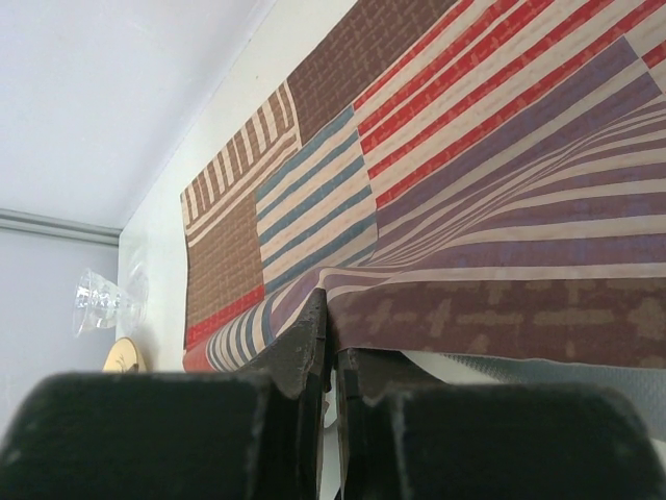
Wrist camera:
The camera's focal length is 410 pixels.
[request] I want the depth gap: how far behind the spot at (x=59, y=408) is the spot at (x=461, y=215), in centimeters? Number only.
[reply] 21
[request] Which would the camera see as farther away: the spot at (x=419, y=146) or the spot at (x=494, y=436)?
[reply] spot at (x=419, y=146)
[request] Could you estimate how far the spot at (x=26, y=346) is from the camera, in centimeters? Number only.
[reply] 68
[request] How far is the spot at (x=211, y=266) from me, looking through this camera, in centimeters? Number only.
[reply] 48
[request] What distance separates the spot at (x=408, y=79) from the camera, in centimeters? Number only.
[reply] 30
